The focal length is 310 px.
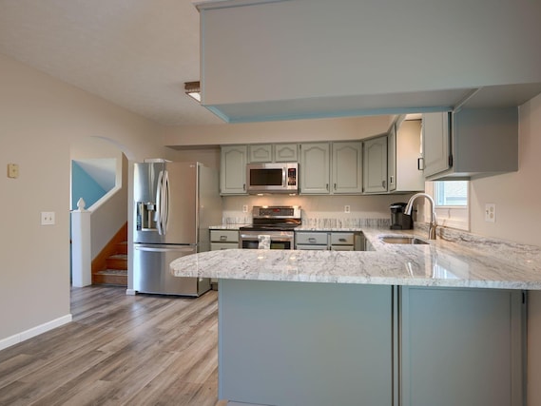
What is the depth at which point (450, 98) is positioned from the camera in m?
1.37

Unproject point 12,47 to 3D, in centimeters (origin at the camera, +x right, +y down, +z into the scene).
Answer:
(-205, -124, 255)

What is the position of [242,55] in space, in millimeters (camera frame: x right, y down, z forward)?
(-120, -650, 1378)

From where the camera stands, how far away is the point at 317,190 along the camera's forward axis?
14.2 feet

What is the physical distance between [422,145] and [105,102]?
11.5 feet

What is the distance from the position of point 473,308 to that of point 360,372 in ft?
1.95

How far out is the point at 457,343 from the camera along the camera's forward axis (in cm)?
139

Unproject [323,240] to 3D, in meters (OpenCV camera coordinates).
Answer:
(0.68, 0.47, 3.96)

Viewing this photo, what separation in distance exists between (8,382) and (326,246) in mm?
3126

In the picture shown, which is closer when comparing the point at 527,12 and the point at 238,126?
the point at 527,12

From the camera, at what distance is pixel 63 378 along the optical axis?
2.14m

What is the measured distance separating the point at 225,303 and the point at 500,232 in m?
1.51

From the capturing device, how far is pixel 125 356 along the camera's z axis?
2.46 metres

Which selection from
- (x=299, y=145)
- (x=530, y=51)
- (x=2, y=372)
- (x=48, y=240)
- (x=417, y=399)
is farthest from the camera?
(x=299, y=145)

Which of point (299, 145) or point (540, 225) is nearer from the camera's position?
point (540, 225)

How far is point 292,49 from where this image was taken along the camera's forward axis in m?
1.33

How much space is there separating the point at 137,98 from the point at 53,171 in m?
1.23

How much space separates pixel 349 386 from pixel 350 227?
3052 millimetres

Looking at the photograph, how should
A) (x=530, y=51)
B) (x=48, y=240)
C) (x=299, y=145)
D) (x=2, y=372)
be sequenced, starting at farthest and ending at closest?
1. (x=299, y=145)
2. (x=48, y=240)
3. (x=2, y=372)
4. (x=530, y=51)

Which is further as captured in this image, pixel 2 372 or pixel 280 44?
pixel 2 372

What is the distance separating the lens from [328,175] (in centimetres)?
431

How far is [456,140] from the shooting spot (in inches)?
60.5

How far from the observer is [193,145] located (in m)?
4.87
